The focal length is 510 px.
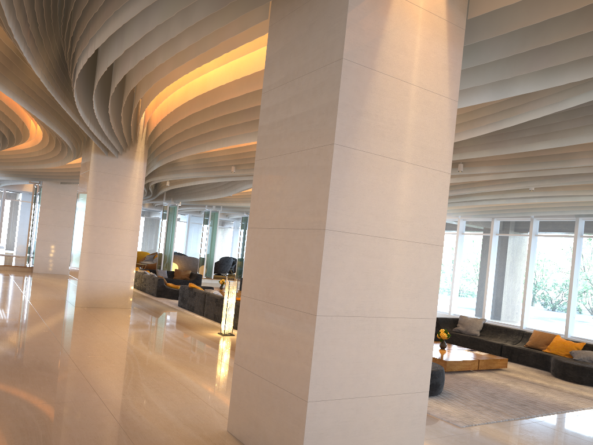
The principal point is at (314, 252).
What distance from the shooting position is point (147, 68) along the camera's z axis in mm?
6479

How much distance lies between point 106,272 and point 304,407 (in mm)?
9581

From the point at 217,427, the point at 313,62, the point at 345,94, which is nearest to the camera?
the point at 345,94

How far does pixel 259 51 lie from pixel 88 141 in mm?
7299

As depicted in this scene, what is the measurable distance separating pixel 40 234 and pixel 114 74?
14.8 metres

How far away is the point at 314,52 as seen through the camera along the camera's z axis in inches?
160

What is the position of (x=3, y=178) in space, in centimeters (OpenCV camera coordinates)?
(-1238, -292, 2044)

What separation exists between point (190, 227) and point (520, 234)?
2057cm

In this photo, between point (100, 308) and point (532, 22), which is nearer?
point (532, 22)

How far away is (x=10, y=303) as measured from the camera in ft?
36.5

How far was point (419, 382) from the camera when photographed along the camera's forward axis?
4323 mm

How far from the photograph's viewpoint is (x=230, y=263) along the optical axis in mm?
28047

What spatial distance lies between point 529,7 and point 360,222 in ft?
7.63

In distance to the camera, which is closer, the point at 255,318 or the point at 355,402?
the point at 355,402

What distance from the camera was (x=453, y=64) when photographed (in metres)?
4.37

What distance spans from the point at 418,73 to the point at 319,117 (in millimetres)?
934

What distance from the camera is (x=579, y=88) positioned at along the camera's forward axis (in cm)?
521

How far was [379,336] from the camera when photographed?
405 cm

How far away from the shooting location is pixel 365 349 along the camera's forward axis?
13.0 feet

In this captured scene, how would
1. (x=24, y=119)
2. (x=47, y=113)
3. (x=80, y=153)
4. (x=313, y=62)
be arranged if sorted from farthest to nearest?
1. (x=80, y=153)
2. (x=24, y=119)
3. (x=47, y=113)
4. (x=313, y=62)

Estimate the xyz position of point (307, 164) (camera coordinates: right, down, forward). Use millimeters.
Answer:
(-50, -682, 3989)

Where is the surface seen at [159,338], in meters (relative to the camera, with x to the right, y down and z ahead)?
(-2.69, 1.49, 8.94)

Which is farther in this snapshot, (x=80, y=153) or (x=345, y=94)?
(x=80, y=153)
